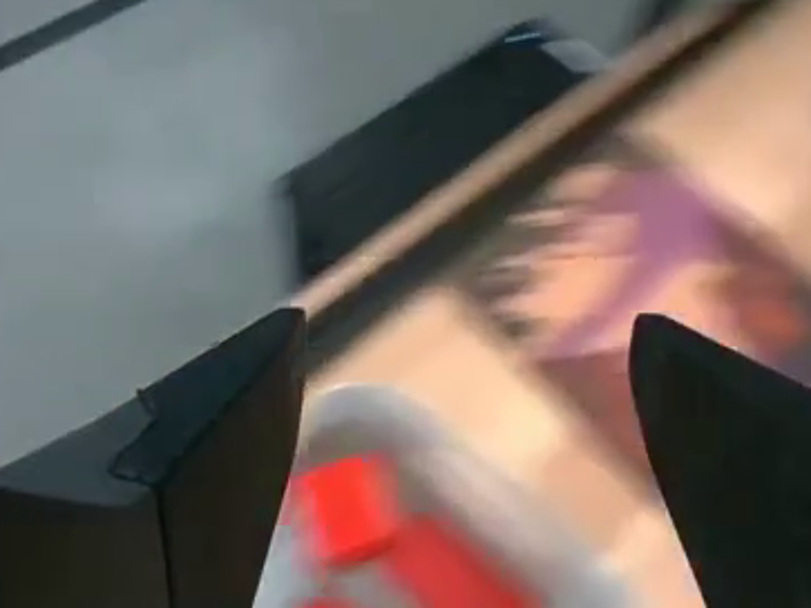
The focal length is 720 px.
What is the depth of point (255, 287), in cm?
126.4
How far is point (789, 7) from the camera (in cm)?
52.0
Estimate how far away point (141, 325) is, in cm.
120.9
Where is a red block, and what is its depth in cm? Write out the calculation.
Pixel: (340, 490)
Endpoints: (333, 462), (362, 559)
Size in the image = √((362 - 333)² + (559 - 462)²) = 101 px
True size ≈ 3.6 cm
Distance from the camera = focal length · true size / size in the image = 720 · 3.6 / 101 = 25.7 cm
